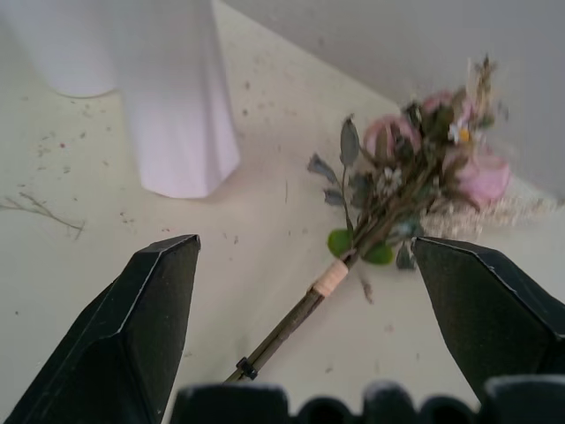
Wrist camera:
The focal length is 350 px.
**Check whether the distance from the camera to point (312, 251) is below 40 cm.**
Yes

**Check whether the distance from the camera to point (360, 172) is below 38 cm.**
Yes

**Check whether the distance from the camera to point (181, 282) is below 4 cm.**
No

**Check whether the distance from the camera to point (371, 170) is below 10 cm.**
No

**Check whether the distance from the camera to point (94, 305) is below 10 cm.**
Yes

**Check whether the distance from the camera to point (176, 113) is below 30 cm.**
Yes

